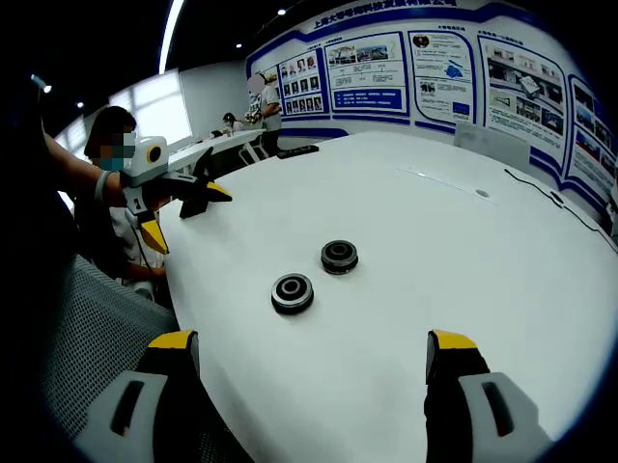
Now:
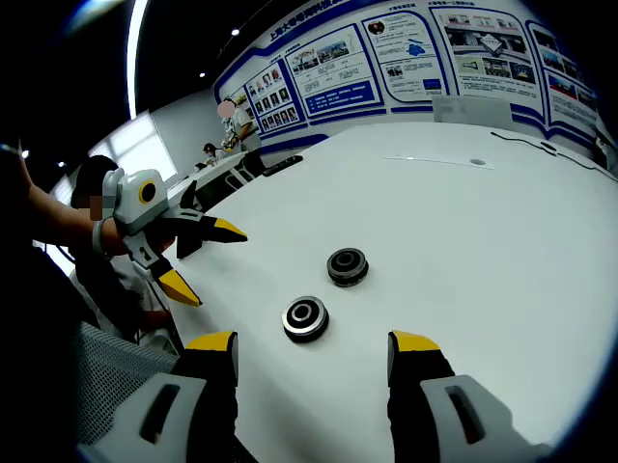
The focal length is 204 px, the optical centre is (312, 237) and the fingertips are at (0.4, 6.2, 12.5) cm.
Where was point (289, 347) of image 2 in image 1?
[272, 315]
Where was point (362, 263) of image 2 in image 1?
[353, 256]
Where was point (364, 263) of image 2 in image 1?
[355, 257]
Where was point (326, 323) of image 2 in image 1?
[311, 301]
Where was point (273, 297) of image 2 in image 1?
[262, 271]
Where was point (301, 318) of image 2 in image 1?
[289, 292]
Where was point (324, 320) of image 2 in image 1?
[309, 298]
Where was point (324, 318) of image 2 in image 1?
[309, 296]
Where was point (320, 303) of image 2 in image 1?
[308, 282]
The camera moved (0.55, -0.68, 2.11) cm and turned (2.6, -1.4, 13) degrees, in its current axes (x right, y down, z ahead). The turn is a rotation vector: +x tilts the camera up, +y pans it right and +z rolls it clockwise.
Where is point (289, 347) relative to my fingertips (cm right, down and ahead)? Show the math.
In image 1: (272, 315)
Lens distortion: too large to triangulate
Estimated depth ≈ 16.9 cm
Right of the camera ≈ -2.2 cm
Down from the camera ≈ 10.2 cm
Offset = (right, down, depth) − fingertips = (-2.2, 10.2, 16.9) − (0.4, 6.2, 12.5) = (-2.6, 4.0, 4.4) cm
Would the fingertips close on that exact spot? no
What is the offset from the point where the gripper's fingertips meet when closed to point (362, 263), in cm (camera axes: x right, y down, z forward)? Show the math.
In image 1: (353, 256)
Lens distortion: small
Corrected for the turn = (353, 256) rotated by (-2.6, 1.4, -13) degrees = (363, 255)
Shift in y = 255 − 263 = -8 px, too small to triangulate
Estimated depth ≈ 20.2 cm
Right of the camera = (x − centre x) × depth ÷ focal length = (362 − 312) × 20.2 ÷ 204 = 5.0 cm
Down from the camera = (y − centre y) × depth ÷ focal length = (263 − 237) × 20.2 ÷ 204 = 2.6 cm
Offset = (right, down, depth) − fingertips = (5.0, 2.6, 20.2) − (0.4, 6.2, 12.5) = (4.6, -3.6, 7.7) cm
Would the fingertips close on that exact spot? no
